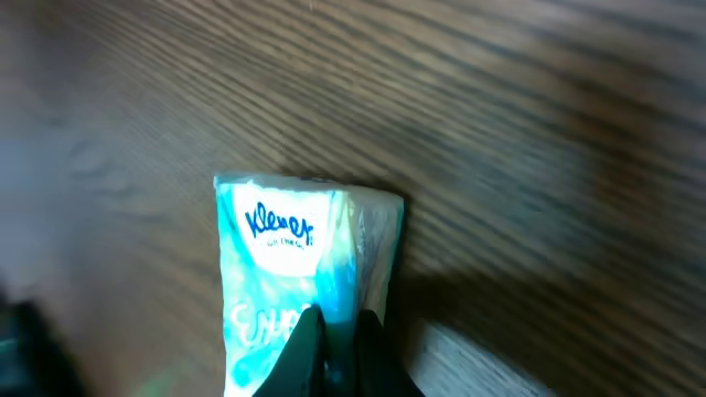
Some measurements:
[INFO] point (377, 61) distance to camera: 9.8 centimeters
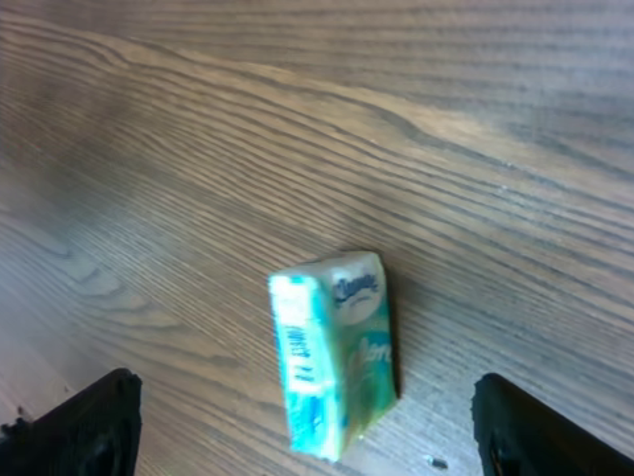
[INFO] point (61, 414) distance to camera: 7.1 centimeters
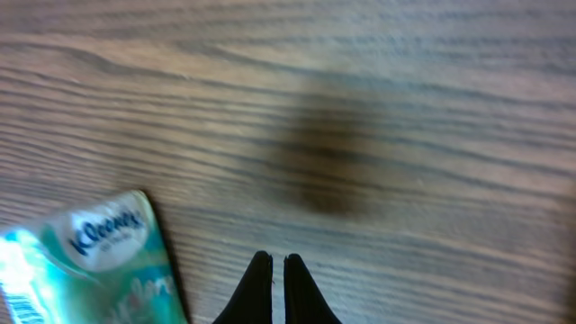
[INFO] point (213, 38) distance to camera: 12.3 centimeters
